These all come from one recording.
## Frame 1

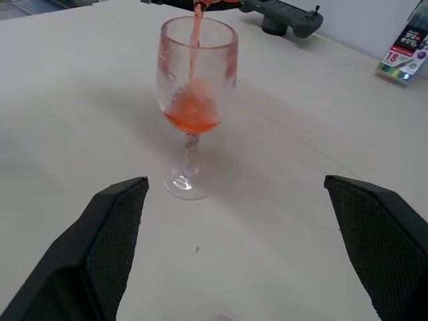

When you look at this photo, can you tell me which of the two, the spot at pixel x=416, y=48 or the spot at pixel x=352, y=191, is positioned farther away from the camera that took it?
Farther: the spot at pixel x=416, y=48
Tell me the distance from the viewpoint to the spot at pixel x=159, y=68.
The depth is 218 millimeters.
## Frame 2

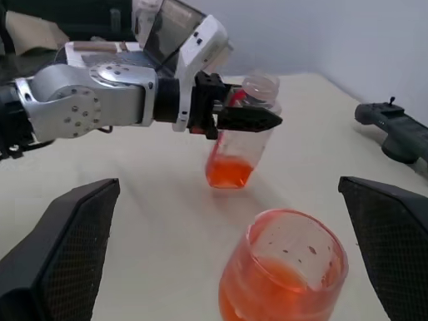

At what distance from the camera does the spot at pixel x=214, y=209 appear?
The camera is 434 millimeters from the spot at pixel x=214, y=209.
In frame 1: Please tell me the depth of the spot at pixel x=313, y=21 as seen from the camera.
Close to 577 millimeters.
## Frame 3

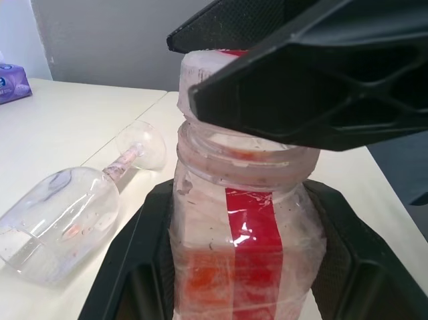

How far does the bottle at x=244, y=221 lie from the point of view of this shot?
Its depth is about 63 millimeters.
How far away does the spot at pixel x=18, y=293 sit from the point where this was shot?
Approximately 195 millimeters.
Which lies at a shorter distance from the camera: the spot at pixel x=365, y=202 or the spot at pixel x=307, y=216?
That would be the spot at pixel x=307, y=216.
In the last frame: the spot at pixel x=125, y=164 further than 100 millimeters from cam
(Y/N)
Y
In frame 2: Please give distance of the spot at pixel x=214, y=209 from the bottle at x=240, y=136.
My estimate is 106 millimeters.
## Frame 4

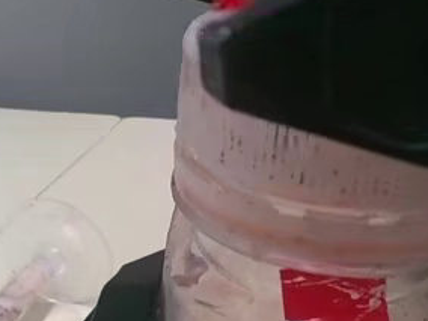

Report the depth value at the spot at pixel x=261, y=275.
The depth is 64 millimeters.
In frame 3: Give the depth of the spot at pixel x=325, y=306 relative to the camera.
The depth is 65 millimeters.
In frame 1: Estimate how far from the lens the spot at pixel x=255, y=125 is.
Approximately 397 millimeters.
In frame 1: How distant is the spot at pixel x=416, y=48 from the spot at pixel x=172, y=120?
Estimated: 534 millimeters.
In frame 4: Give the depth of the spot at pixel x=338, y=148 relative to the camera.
I'd estimate 56 millimeters.
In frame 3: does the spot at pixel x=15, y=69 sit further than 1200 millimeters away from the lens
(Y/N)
N
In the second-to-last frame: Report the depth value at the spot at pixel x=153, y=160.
Somewhere near 341 millimeters.
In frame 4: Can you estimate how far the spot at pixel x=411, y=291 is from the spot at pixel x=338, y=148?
The distance is about 21 millimeters.
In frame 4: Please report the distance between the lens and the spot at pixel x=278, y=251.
The camera is 62 millimeters from the spot at pixel x=278, y=251.
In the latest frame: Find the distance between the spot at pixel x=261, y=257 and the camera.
That's 63 millimeters.
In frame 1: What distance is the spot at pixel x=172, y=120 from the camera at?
Estimated at 244 millimeters.
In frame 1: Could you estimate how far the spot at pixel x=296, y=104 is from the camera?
I'd say 447 millimeters.
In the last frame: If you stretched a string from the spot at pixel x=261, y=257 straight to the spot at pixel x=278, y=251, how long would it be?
About 2 millimeters, straight-line.
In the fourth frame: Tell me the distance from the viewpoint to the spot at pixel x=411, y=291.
The spot at pixel x=411, y=291 sits about 64 millimeters away.
